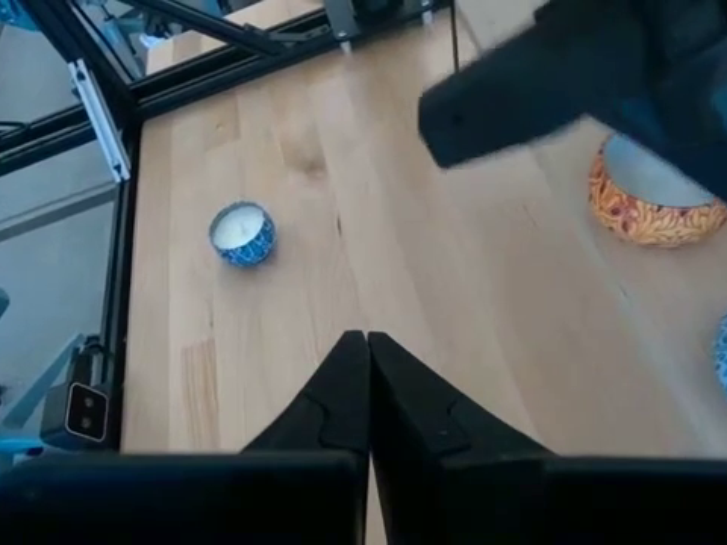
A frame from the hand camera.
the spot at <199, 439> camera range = 39.8 centimetres
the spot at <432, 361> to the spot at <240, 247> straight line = 20.2 centimetres
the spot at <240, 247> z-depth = 45.2 centimetres
